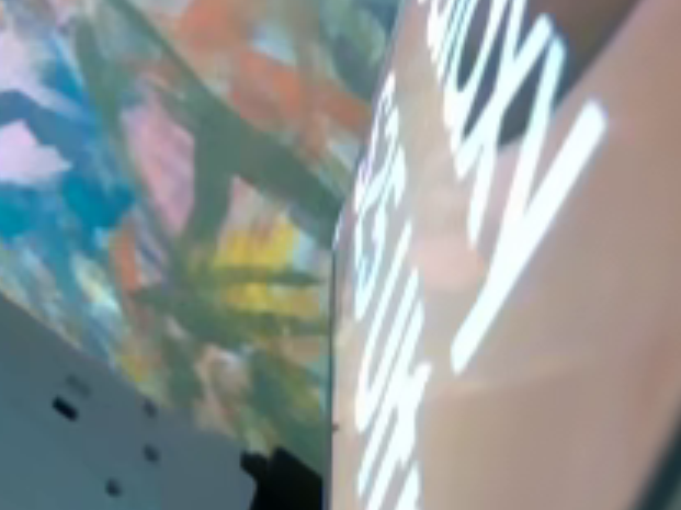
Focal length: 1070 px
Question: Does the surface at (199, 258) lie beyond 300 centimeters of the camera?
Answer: No.

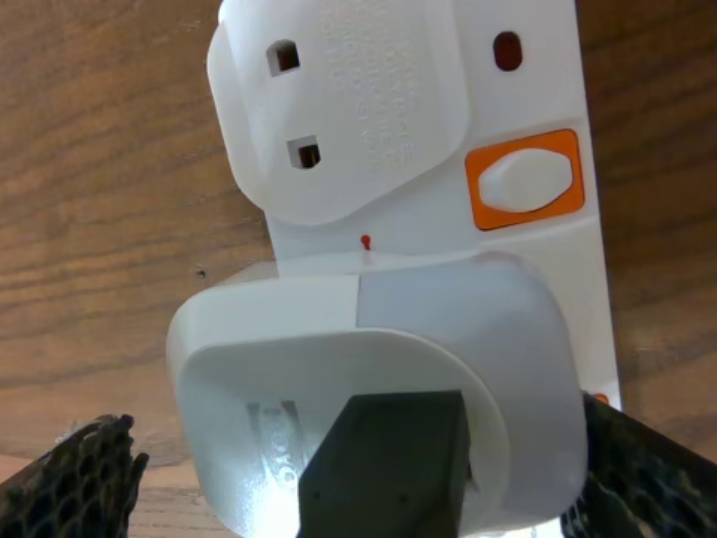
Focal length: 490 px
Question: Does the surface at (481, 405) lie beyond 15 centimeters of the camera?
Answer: No.

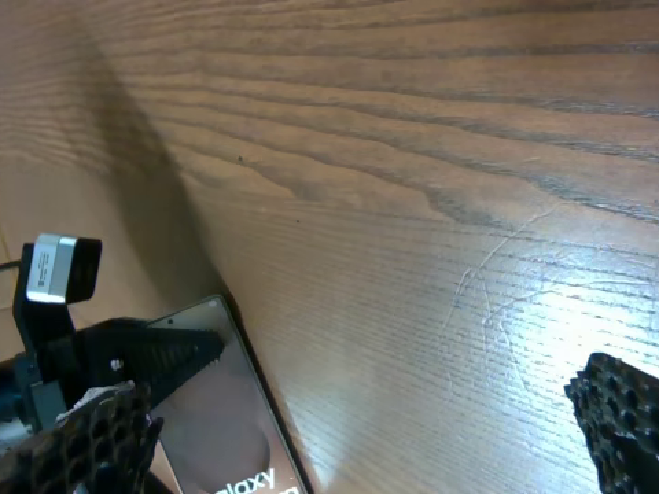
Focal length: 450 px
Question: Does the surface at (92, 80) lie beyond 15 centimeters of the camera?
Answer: Yes.

